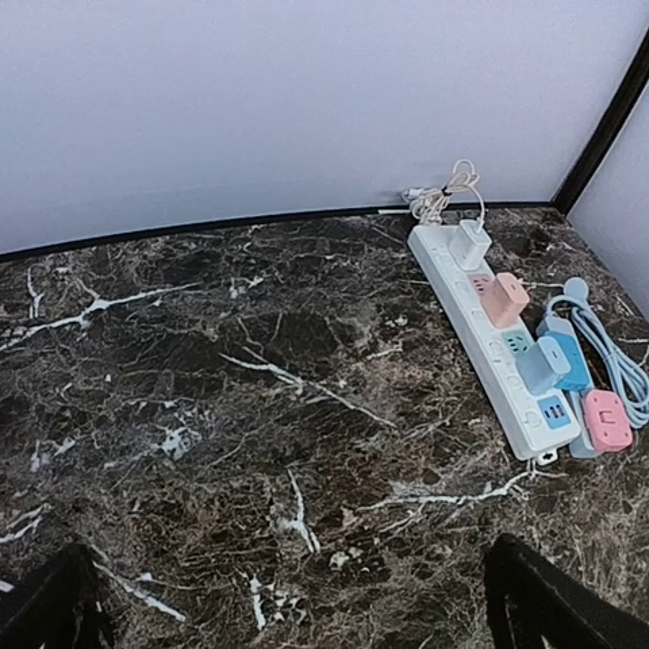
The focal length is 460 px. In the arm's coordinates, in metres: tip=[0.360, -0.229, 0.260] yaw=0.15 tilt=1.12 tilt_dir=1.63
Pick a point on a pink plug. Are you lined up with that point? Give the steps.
Pink plug: pixel (505, 298)
Spot straight below the gripper: (225, 623)
Offset right in the image ≈ 0.260 m
Offset up in the image ≈ 0.283 m
Image right, in the arm's axes = (cos(yaw), sin(yaw)) = (cos(0.15), sin(0.15)) = (0.989, 0.149)
Image up, in the arm's axes = (-sin(yaw), cos(yaw)) = (-0.149, 0.989)
Move = offset right * image right + offset up * image up = 0.260 * (0.989, 0.149) + 0.283 * (-0.149, 0.989) = (0.215, 0.319) m
New position = tip + move = (0.360, -0.229) + (0.215, 0.319) = (0.575, 0.090) m
Length of the move = sqrt(0.215^2 + 0.319^2) = 0.385 m
Lined up (within 0.02 m)? 0.385 >= 0.02, so no
